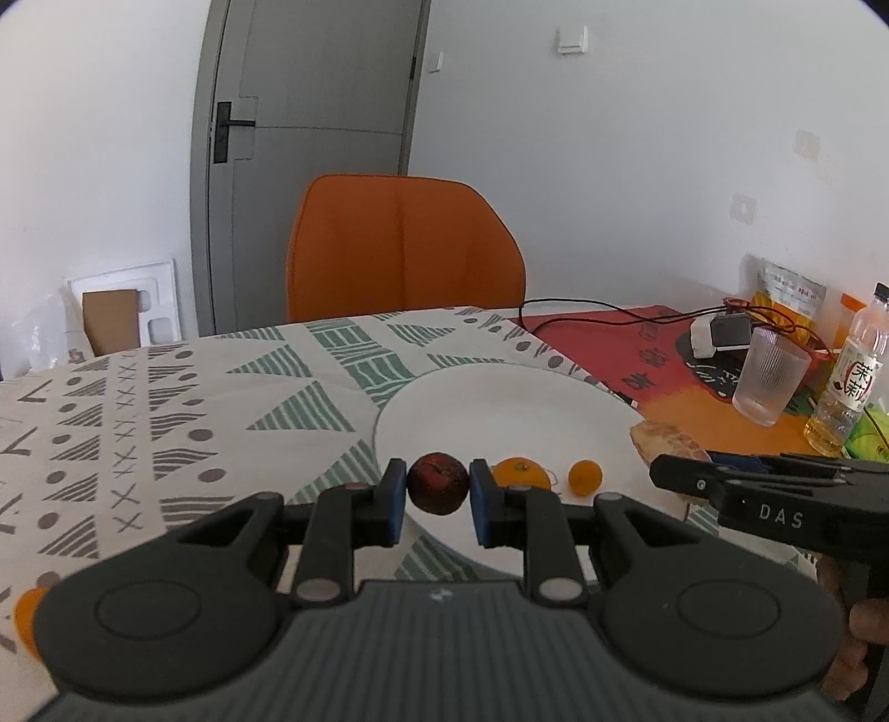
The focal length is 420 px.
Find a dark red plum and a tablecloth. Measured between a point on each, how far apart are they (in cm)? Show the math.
Dark red plum: pixel (438, 484), depth ≈ 13.3 cm
Tablecloth: pixel (167, 422), depth ≈ 26.3 cm
Difference across the image ≈ 20.7 cm
Depth difference = 26.3 − 13.3 = 13.0 cm
Total distance = √(difference across the image² + depth difference²) = √(20.7² + 13.0²) = 24.4 cm
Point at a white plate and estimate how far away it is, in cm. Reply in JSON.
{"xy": [500, 400], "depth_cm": 32.1}
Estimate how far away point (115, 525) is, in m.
0.173
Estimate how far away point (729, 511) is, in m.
0.131
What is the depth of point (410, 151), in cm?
156.0
